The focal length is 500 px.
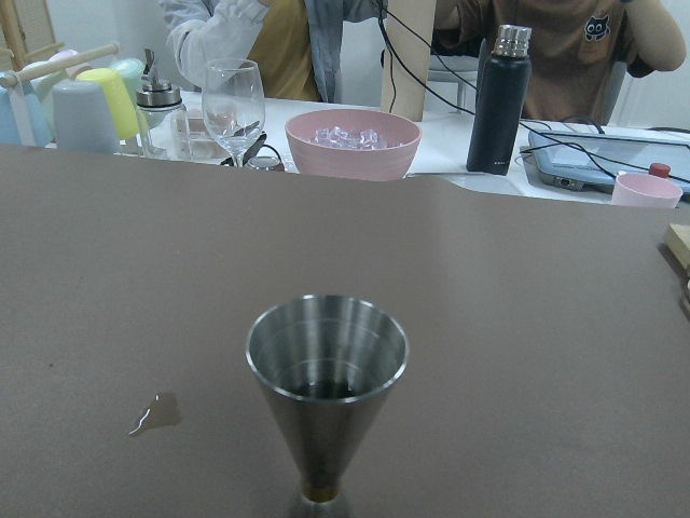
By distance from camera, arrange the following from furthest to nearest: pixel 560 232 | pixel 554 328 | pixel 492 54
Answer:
pixel 492 54 → pixel 560 232 → pixel 554 328

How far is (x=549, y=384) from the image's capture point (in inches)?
11.58

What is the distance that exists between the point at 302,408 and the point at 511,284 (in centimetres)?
28.6

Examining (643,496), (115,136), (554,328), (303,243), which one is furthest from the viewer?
(115,136)

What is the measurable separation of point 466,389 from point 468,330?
0.054 meters

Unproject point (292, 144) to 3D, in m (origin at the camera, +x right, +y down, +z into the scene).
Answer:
(-0.072, -0.161, 0.685)

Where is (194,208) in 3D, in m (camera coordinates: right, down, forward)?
(-0.141, -0.050, 0.468)

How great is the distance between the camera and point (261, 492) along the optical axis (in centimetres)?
22.9

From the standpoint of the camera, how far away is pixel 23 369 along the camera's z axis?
28.7cm

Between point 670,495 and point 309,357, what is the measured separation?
0.639ft

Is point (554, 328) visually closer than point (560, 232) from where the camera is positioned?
Yes

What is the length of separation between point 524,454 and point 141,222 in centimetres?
35.5

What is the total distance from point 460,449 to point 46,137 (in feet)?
2.151

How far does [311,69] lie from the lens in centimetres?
126.1

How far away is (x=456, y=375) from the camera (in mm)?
298

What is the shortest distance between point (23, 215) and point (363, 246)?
0.304 m

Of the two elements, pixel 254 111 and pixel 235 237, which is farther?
pixel 254 111

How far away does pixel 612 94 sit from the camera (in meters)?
1.465

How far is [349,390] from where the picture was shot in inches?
6.73

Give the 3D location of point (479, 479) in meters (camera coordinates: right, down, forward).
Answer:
(0.064, 0.104, 0.239)

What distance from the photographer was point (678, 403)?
286mm

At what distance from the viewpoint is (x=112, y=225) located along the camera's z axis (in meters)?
0.436

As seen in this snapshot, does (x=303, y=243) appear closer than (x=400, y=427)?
No
